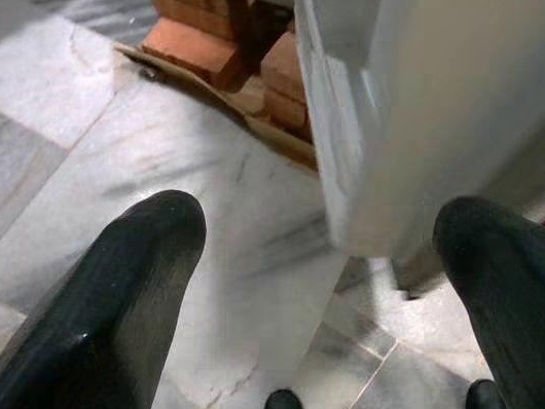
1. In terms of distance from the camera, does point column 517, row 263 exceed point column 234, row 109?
no
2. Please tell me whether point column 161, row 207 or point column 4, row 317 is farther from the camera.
point column 4, row 317
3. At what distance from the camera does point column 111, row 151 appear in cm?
87.4
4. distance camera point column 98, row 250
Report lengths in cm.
7.1
